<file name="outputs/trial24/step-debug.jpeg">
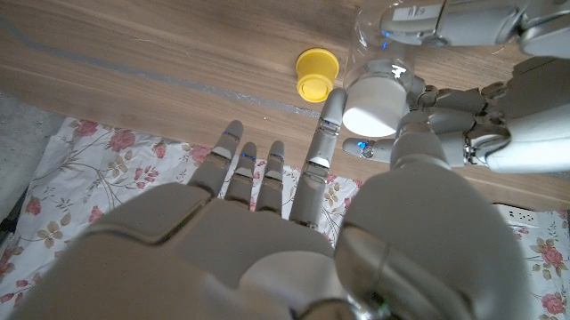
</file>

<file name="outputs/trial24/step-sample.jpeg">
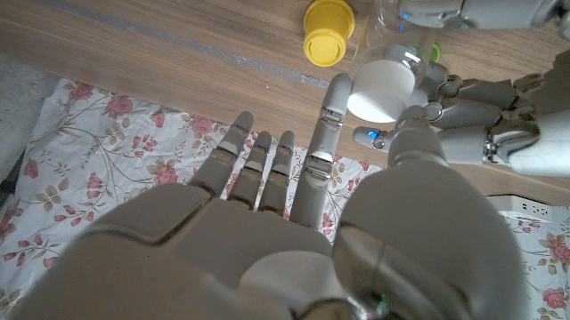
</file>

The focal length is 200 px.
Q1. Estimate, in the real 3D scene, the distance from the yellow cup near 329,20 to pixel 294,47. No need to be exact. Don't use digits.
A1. Seven centimetres

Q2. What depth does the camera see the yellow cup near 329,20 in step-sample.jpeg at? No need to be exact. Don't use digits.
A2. Nineteen centimetres

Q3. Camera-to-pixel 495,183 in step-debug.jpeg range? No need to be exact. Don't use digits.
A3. Fifty centimetres

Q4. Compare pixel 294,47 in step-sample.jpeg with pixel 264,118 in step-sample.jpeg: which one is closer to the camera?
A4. Pixel 294,47 in step-sample.jpeg

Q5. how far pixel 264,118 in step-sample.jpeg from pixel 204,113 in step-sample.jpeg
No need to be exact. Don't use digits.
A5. Seventeen centimetres

